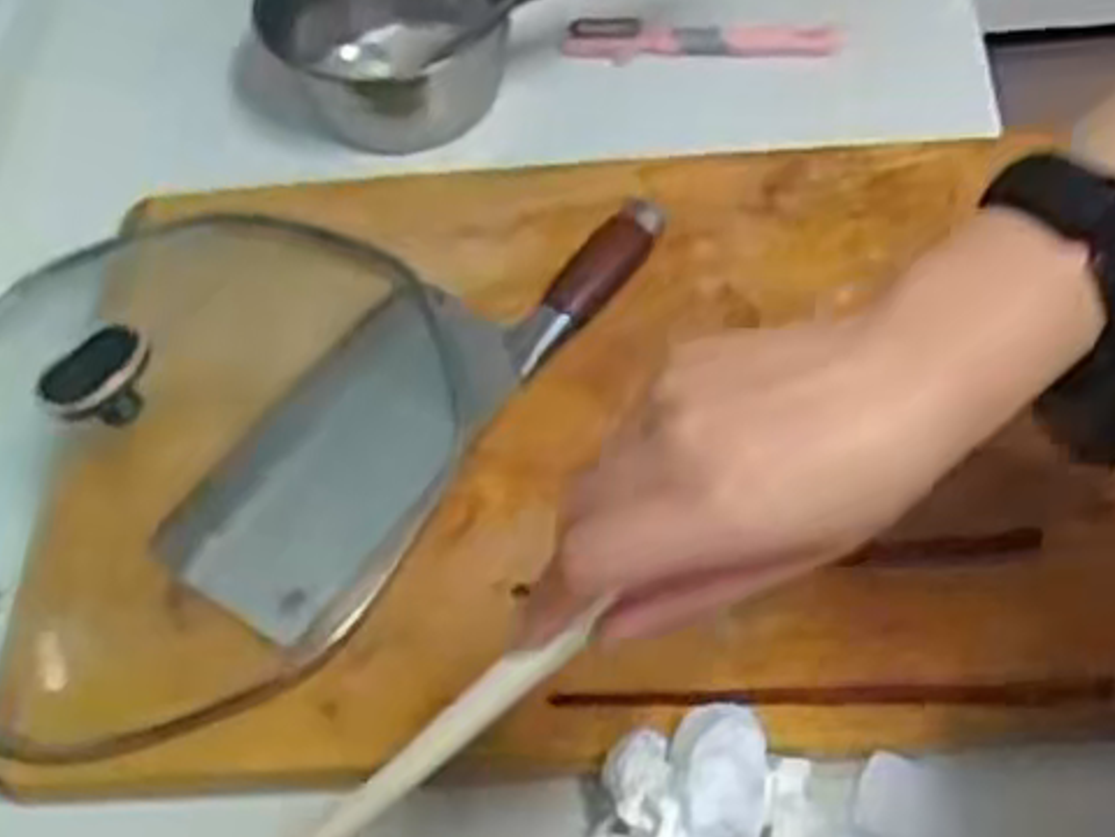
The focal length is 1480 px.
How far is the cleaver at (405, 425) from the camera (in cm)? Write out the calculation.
Edge pixels: (639, 200), (267, 641)
True size ≈ 29.4 cm
Size in pixels = √((639 - 267)² + (641 - 200)²) = 577 px
Depth = focal length · true size / size in pixels = 1480 · 29.4 / 577 = 75.4 cm
